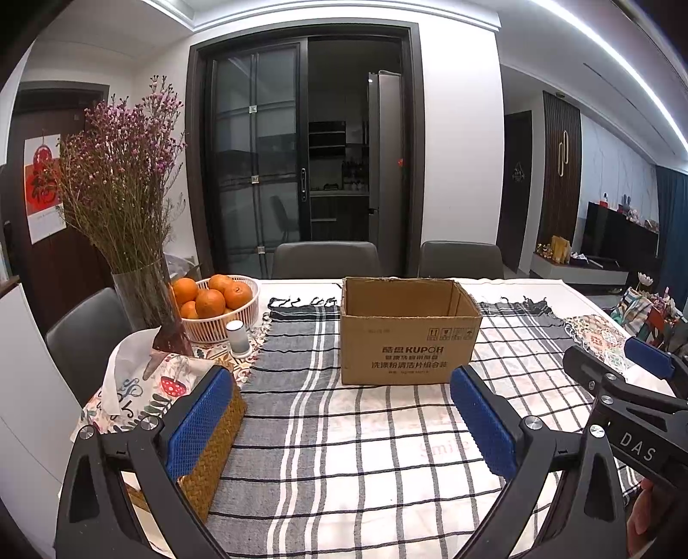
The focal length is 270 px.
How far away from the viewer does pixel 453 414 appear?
0.384 metres

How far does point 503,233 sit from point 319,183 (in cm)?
273.9

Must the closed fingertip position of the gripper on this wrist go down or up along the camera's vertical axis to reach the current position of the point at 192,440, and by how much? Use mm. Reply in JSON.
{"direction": "down", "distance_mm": 18}

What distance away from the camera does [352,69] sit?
269.1cm

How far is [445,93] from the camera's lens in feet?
3.986

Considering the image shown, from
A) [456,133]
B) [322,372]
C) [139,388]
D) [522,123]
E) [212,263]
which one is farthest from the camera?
[522,123]

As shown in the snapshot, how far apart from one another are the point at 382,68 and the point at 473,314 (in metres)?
3.873

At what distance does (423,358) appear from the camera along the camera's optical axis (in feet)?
1.375

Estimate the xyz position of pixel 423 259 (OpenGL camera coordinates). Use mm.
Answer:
(301, 122, -932)

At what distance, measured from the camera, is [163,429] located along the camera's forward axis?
0.065 meters

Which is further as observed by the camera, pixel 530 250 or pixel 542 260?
pixel 530 250

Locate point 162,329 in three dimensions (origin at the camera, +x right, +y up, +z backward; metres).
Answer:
(-0.339, -0.071, -0.417)

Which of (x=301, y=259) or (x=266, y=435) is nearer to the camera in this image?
(x=266, y=435)

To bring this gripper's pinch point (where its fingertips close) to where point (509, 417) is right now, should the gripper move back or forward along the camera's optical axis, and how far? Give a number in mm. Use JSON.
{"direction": "back", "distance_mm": 62}

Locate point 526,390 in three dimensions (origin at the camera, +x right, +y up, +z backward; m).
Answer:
(0.367, -0.193, -0.403)

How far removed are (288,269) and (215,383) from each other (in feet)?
2.721

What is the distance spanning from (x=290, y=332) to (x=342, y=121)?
3433mm

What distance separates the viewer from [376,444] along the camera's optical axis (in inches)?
13.58

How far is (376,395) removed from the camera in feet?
1.431

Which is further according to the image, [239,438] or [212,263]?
[212,263]

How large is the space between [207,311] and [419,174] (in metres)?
1.446

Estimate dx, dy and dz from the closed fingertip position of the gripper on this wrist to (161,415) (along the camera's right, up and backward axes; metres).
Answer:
(-0.213, -0.111, -0.105)

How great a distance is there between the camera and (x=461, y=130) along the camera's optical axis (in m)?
1.324

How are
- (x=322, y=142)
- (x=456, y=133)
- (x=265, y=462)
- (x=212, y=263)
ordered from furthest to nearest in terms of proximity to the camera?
(x=322, y=142), (x=212, y=263), (x=456, y=133), (x=265, y=462)

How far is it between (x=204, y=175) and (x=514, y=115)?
3635 millimetres

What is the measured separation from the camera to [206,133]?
4.641 feet

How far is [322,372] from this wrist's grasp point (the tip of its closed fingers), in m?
0.382
